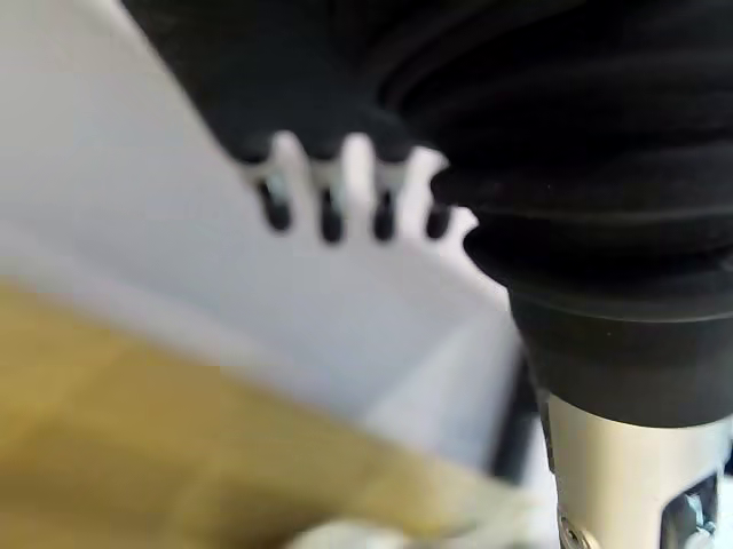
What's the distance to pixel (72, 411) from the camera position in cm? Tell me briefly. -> That's 14.7 centimetres.
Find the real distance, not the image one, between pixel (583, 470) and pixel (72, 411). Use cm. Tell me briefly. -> Looks like 18.6 centimetres.
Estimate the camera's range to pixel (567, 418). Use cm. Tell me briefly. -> The depth is 9.2 centimetres.
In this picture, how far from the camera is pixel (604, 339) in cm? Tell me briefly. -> Around 7.2 centimetres.
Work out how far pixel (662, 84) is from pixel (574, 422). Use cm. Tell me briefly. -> That's roughly 7.5 centimetres.
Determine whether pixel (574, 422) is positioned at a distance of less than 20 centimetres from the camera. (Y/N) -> Y.
